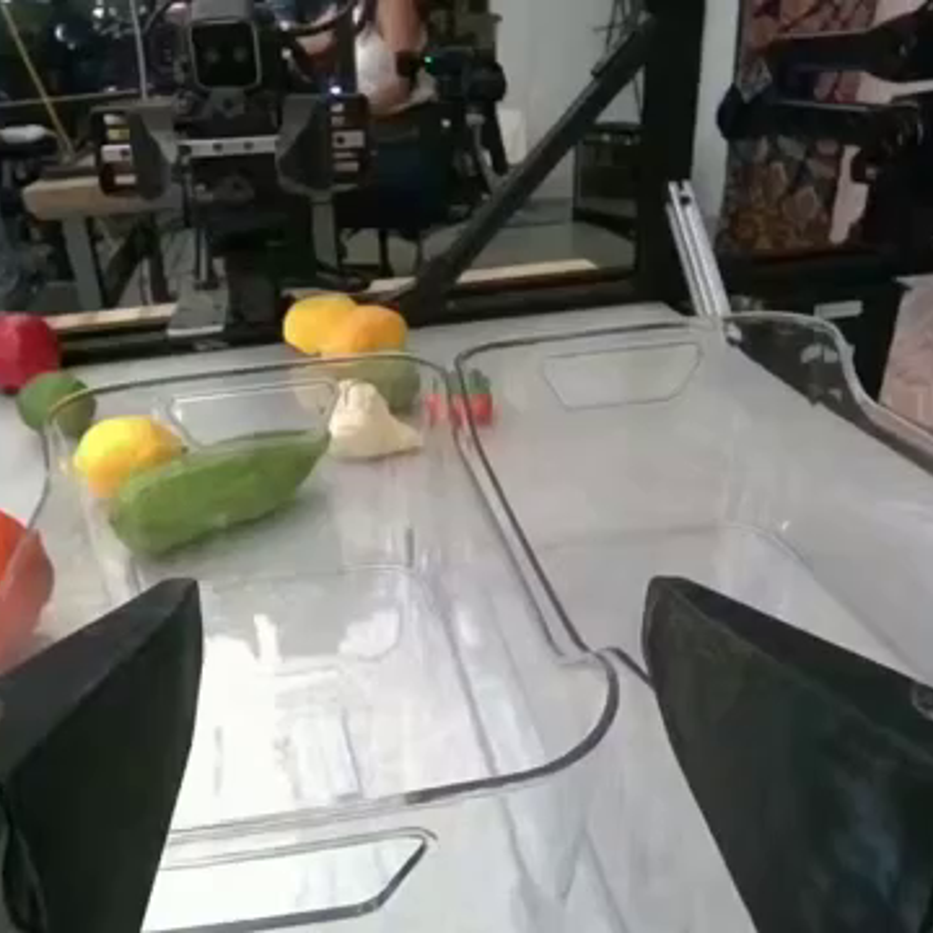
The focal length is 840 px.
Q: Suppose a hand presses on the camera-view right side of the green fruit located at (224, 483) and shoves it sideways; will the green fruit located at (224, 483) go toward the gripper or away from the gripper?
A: away from the gripper
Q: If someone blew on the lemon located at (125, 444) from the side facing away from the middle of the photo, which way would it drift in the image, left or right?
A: right
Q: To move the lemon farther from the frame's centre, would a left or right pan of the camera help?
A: right
